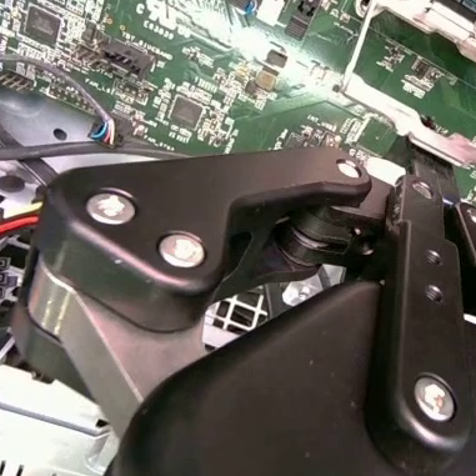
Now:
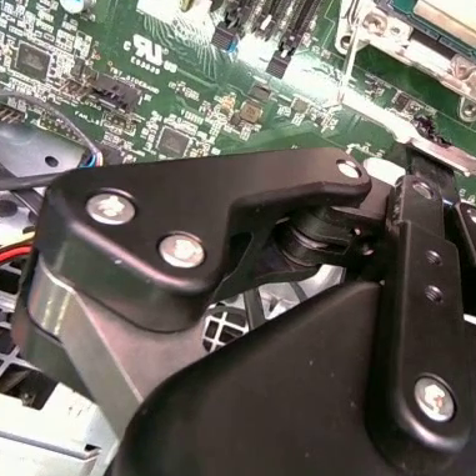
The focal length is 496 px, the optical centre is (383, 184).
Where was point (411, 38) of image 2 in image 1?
[434, 0]
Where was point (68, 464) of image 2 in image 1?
[79, 441]
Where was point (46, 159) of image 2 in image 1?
[55, 131]
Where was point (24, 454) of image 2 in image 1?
[34, 429]
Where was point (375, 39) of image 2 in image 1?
[394, 3]
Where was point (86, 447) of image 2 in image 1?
[98, 423]
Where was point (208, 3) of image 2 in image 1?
out of view
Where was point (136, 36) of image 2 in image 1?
out of view
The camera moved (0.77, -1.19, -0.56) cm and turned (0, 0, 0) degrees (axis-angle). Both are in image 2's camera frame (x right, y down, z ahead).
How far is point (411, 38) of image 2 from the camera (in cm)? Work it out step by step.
Same point in image 1: (434, 0)
Lens distortion: small
With the camera's turn undone = (434, 0) rotated by (0, 0, 0) degrees = (434, 0)
Parallax in y = 0 - 38 = -38 px
Pixels from centre = 0 - 184 = -184 px
Depth = (focal length * move down - pixels from centre * move ahead) / parallax = (496 * (-1.19) - (-184) * (-0.56)) / (-38) = (-590.24 - 103.04) / (-38) = -693.28 / (-38) = 18.2 cm
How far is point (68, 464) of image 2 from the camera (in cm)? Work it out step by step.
Same point in image 1: (79, 441)
Lens distortion: too large to triangulate
Depth ~ 19.1 cm
